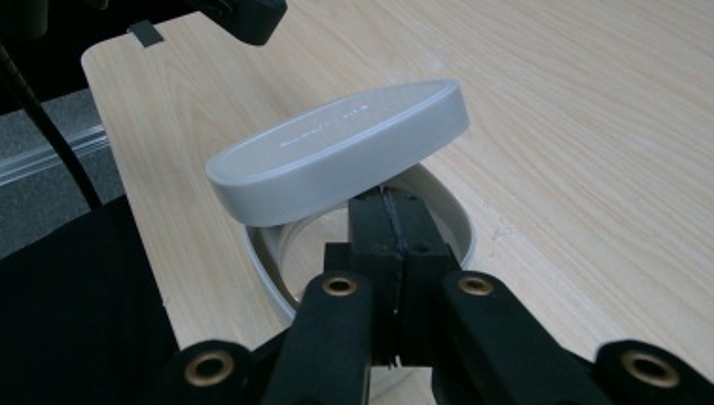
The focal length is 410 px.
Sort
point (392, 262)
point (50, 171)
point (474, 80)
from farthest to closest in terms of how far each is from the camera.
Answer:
point (50, 171) > point (474, 80) > point (392, 262)

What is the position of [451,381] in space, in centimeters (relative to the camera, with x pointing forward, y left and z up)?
(7.2, -1.6, -3.1)

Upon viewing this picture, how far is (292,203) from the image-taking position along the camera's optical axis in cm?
9.8

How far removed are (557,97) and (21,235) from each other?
1140mm

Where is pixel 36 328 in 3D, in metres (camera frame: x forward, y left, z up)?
(0.290, 0.231, -0.091)

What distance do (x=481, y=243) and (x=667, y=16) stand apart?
33.9 cm

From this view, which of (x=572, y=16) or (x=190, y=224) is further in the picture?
(x=572, y=16)

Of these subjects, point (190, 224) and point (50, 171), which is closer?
point (190, 224)

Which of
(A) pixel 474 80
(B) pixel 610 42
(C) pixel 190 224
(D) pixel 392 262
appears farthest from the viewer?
(B) pixel 610 42

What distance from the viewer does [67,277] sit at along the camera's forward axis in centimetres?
31.2

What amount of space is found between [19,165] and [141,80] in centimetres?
99.7

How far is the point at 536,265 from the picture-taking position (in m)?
0.25

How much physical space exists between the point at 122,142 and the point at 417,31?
280 millimetres

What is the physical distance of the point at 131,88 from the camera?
350 mm

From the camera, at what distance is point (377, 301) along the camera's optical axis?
8.1 centimetres

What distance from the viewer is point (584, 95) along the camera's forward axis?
338mm

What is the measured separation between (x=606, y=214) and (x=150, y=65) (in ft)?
1.28

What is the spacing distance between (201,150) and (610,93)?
0.33 m

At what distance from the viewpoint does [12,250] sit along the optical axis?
0.92m

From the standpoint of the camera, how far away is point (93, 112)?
1169 millimetres

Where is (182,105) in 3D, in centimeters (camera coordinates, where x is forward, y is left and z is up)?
(33.6, 14.5, 8.1)

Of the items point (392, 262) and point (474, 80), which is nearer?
point (392, 262)

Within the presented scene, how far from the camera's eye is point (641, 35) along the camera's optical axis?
1.267 ft
